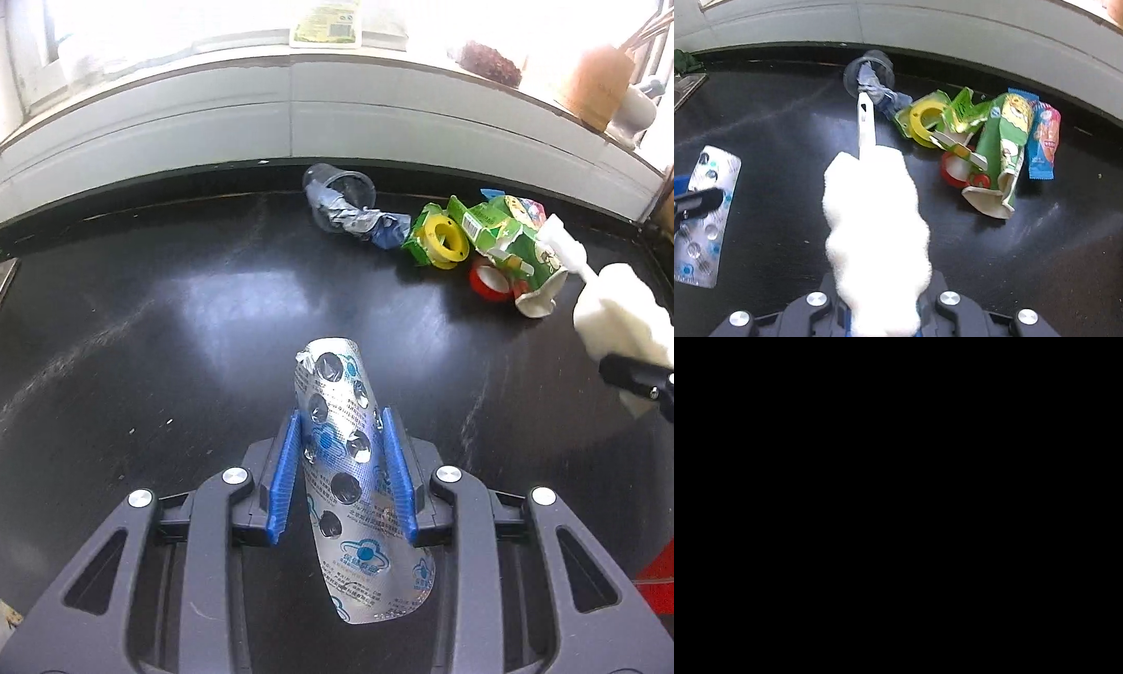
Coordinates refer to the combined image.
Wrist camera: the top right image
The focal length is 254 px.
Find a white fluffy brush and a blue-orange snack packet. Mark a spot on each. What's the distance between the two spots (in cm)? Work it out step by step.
White fluffy brush: pixel (876, 240), depth ≈ 8.3 cm
Blue-orange snack packet: pixel (1044, 141), depth ≈ 23.8 cm
Gap across the image ≈ 19.4 cm
Depth gap = 23.8 - 8.3 = 15.5 cm
Straight-line distance = sqrt(gap across the image^2 + depth gap^2) = sqrt(19.4^2 + 15.5^2) = 24.8 cm
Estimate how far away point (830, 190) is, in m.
0.098
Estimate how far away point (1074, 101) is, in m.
0.269
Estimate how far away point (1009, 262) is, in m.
0.219
